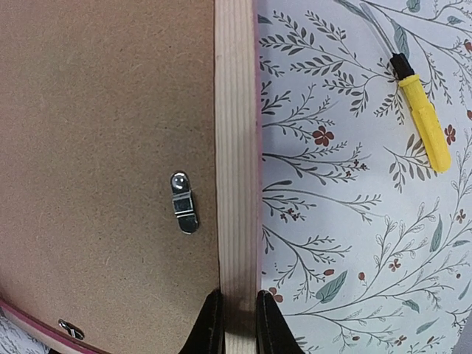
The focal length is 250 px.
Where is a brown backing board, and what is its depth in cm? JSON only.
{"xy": [107, 79], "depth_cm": 14.2}
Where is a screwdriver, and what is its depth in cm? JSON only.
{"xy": [423, 112], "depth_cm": 14.8}
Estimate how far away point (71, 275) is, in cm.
15.5
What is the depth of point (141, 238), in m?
0.143
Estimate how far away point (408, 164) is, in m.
0.167
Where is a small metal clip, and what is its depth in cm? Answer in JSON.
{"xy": [182, 202], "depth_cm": 13.8}
